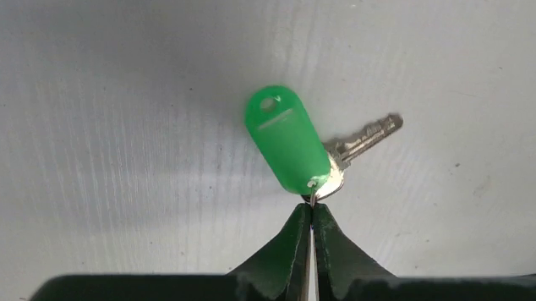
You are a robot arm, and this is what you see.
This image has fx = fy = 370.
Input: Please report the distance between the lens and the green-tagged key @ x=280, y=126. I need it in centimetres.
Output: Approx. 12.4 centimetres
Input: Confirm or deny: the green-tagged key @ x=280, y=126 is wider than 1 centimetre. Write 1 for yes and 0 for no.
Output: 1
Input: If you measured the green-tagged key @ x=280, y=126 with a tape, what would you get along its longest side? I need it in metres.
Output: Approx. 0.041 metres
